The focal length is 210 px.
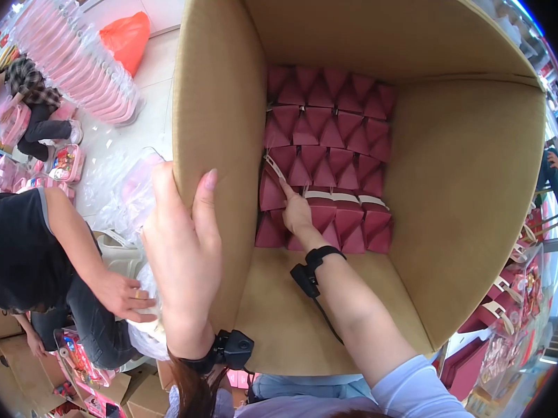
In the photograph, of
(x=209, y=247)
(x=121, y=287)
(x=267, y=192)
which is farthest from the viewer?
(x=267, y=192)

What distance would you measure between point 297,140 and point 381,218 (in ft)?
1.09

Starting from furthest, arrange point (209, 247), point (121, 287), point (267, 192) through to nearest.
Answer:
point (267, 192), point (121, 287), point (209, 247)

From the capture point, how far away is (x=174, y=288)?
14.6 cm

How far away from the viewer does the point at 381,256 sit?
58.1cm

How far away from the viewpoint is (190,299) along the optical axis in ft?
0.49

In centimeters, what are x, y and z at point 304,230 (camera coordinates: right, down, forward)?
(4.9, 4.1, 40.7)

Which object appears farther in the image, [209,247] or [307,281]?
[307,281]

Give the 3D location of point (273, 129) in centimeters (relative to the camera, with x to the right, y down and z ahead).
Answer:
(-1.6, -23.9, 61.7)

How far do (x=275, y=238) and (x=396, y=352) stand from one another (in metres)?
0.45

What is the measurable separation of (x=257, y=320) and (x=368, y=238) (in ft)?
1.26

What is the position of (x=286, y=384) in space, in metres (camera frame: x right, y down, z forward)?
(0.024, 0.396, 0.362)

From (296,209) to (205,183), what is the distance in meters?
0.30

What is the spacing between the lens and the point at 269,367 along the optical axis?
28.9 centimetres

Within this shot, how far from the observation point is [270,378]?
0.39 m

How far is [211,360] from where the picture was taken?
0.19 m

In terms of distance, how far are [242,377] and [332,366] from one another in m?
0.49

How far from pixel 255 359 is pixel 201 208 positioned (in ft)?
0.96

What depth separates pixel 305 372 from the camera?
28.6 cm

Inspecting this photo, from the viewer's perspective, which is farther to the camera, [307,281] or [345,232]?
[345,232]

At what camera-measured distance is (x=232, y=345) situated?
195 mm

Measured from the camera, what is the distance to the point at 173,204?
13.8 centimetres

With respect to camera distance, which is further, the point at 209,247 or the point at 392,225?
the point at 392,225
